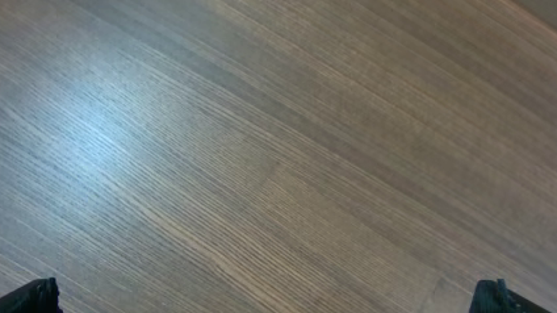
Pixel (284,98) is 0 cm above the work surface.
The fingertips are 25 cm off the work surface.
